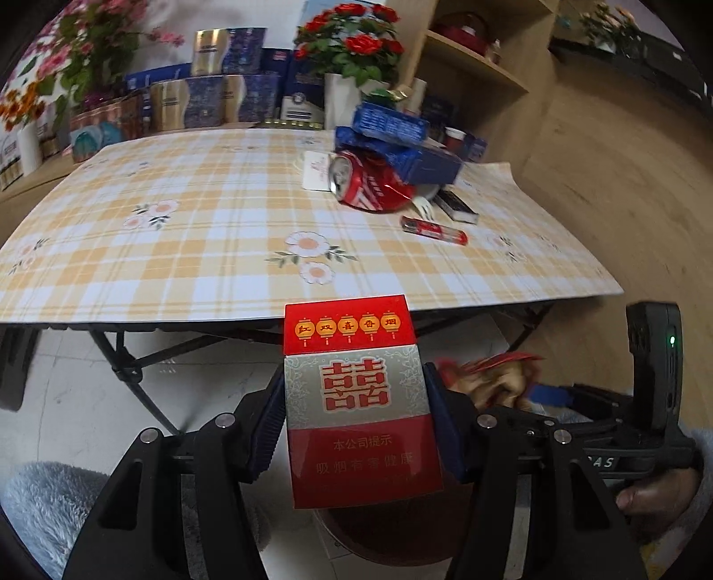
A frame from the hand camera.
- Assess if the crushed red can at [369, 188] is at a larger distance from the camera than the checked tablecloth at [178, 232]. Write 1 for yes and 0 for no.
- 1
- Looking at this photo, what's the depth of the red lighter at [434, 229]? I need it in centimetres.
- about 29.5 centimetres
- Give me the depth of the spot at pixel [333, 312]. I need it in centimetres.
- about 11.8 centimetres
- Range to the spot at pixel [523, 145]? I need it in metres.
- about 0.713 metres
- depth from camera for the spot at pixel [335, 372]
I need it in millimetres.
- about 102 millimetres
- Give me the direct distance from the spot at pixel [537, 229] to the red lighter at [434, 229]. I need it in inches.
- about 13.3 inches
